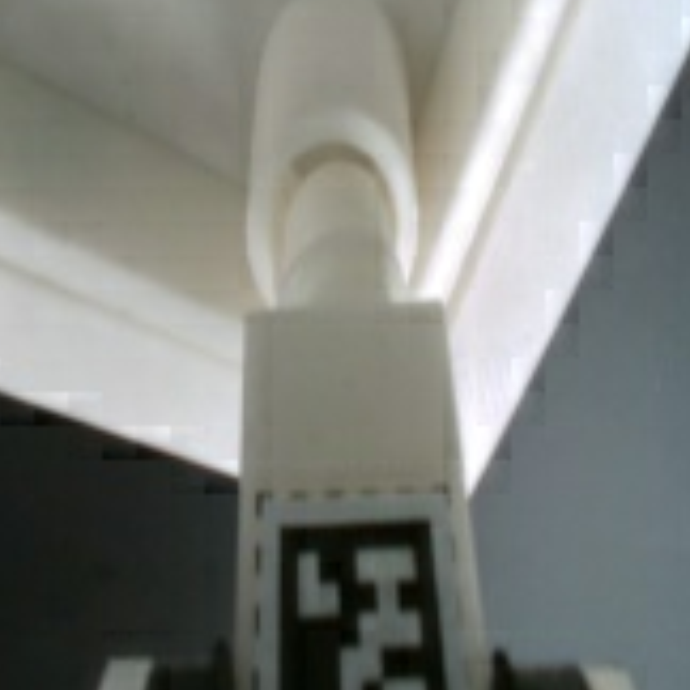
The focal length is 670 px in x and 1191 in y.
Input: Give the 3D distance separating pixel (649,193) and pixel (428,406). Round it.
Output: About 11 cm
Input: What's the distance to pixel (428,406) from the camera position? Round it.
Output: About 8 cm
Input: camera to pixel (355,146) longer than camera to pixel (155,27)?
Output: No
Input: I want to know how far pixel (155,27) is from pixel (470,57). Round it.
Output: About 6 cm
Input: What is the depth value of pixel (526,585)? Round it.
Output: About 23 cm
